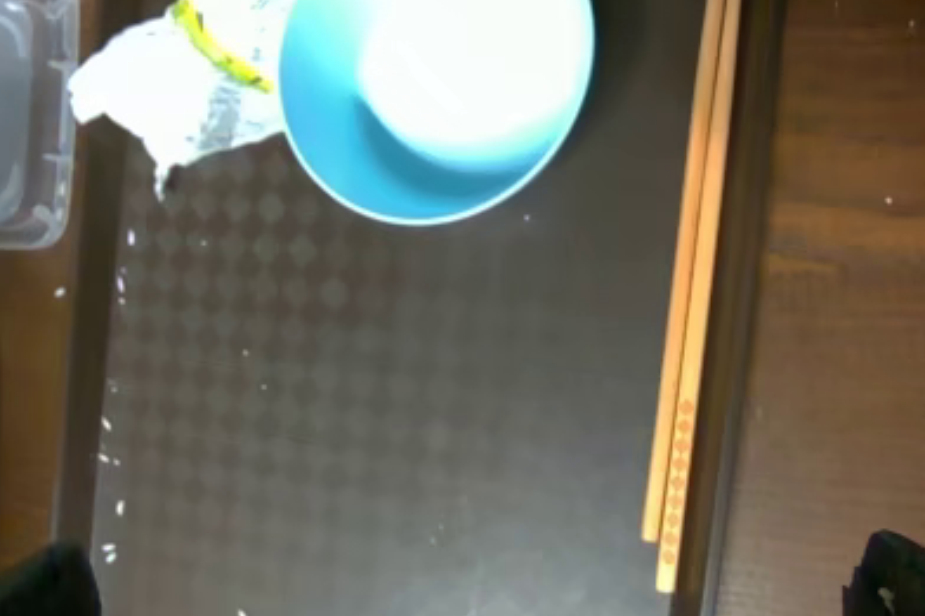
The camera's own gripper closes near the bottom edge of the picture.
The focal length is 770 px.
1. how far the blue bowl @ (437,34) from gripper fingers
My estimate: 269 mm.
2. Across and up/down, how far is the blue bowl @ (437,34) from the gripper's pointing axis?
Move the gripper 11 mm left and 50 mm up.
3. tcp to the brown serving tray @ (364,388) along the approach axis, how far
Roughly 215 mm.
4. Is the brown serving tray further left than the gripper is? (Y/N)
Y
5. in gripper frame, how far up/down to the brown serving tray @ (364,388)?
Shift 89 mm down.
